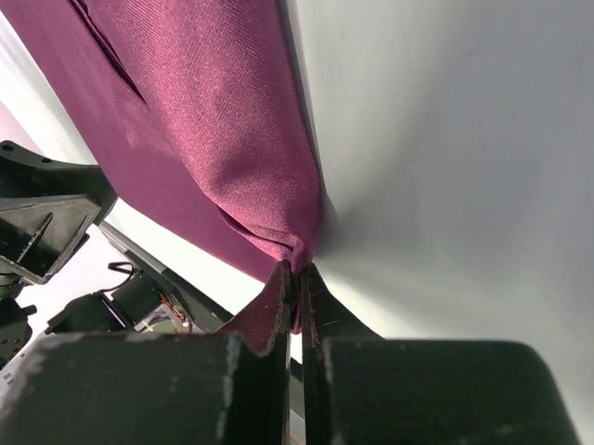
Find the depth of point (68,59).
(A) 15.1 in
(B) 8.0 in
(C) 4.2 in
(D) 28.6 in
B
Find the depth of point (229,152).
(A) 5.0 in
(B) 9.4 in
A
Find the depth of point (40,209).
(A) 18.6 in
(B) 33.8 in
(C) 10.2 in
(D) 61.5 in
C
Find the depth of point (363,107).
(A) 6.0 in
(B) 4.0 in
B
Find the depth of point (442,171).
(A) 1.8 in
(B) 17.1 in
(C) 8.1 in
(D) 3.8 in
D
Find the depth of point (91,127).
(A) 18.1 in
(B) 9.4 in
B
